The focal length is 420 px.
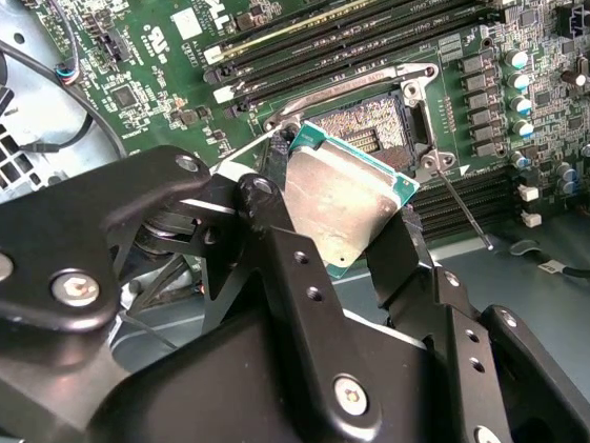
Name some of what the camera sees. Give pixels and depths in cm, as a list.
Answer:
- cpu [341, 190]: 14.1 cm

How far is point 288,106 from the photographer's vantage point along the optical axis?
236 mm

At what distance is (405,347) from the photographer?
91mm

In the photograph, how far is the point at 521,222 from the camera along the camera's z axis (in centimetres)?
26.7

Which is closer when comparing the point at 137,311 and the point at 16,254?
the point at 16,254

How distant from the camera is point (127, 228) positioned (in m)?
0.087

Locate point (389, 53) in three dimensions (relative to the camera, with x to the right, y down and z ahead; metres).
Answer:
(0.051, -0.090, 0.219)

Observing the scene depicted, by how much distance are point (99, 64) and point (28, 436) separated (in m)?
0.223

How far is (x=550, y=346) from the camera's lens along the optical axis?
0.202m

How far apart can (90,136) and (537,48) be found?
10.52 inches

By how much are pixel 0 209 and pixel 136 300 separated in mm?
278

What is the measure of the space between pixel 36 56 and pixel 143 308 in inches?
7.87

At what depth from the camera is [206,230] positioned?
4.55 inches

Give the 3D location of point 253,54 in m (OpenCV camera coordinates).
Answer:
(-0.022, -0.089, 0.221)

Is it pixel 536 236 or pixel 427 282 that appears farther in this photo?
pixel 536 236

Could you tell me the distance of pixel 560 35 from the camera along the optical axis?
211mm

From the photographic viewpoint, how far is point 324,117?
0.239 m

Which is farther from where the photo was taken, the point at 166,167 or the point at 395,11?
the point at 395,11
